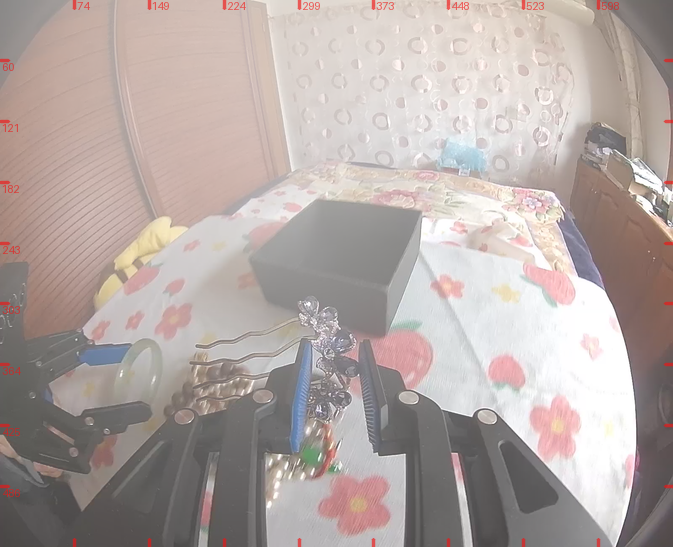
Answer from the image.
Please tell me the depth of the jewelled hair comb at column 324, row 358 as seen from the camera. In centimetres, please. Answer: 12.4 centimeters
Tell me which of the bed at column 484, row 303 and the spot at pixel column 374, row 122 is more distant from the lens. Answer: the spot at pixel column 374, row 122
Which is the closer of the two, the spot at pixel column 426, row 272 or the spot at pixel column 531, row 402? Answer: the spot at pixel column 531, row 402
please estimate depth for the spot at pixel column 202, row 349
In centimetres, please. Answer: 21.8 centimeters
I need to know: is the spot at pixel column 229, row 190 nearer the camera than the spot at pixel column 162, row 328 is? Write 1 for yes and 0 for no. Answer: 0
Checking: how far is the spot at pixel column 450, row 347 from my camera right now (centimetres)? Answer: 19.1 centimeters
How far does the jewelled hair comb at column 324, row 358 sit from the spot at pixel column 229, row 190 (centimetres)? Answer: 116.0 centimeters
